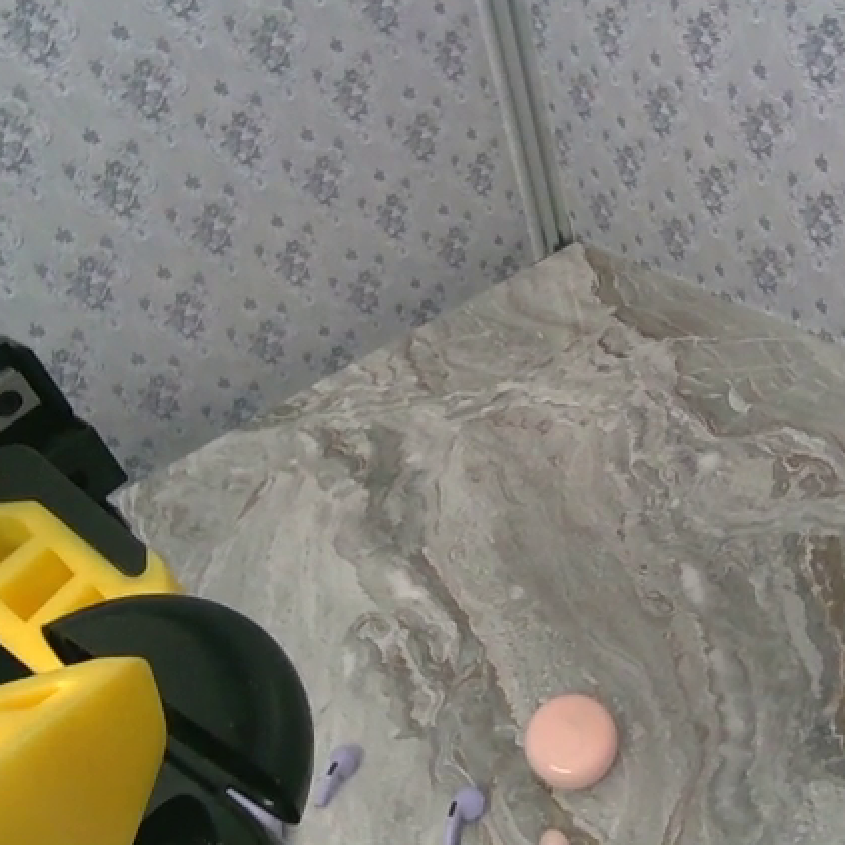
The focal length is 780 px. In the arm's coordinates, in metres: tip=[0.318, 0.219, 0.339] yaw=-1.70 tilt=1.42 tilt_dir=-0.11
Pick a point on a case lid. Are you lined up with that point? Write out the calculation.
Case lid: at (213, 681)
Going straight down, the gripper lands: below the image
Gap right in the image ≈ -0.043 m
Gap up in the image ≈ 0.007 m
Image right, in the arm's axes = (cos(yaw), sin(yaw)) = (cos(-1.70), sin(-1.70)) = (-0.129, -0.992)
Image up, in the arm's axes = (-sin(yaw), cos(yaw)) = (0.992, -0.129)
Move = gap right · image right + gap up · image up = -0.043 · (-0.129, -0.992) + 0.007 · (0.992, -0.129) = (0.012, 0.042) m
Goal = tip + move = (0.318, 0.219) + (0.012, 0.042) = (0.330, 0.261) m
Distance to move = √(0.012² + 0.042²) = 0.044 m
Lined up (within 0.02 m)? 0.044 ≥ 0.02, so no
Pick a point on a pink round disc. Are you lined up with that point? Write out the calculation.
Pink round disc: at (569, 739)
Going straight down, the gripper lands: below the image
Gap right in the image ≈ -0.035 m
Gap up in the image ≈ 0.178 m
Image right, in the arm's axes = (cos(yaw), sin(yaw)) = (cos(-1.70), sin(-1.70)) = (-0.129, -0.992)
Image up, in the arm's axes = (-sin(yaw), cos(yaw)) = (0.992, -0.129)
Move = gap right · image right + gap up · image up = -0.035 · (-0.129, -0.992) + 0.178 · (0.992, -0.129) = (0.181, 0.012) m
Goal = tip + move = (0.318, 0.219) + (0.181, 0.012) = (0.499, 0.231) m
Distance to move = √(0.181² + 0.012²) = 0.181 m
Lined up (within 0.02 m)? 0.181 ≥ 0.02, so no
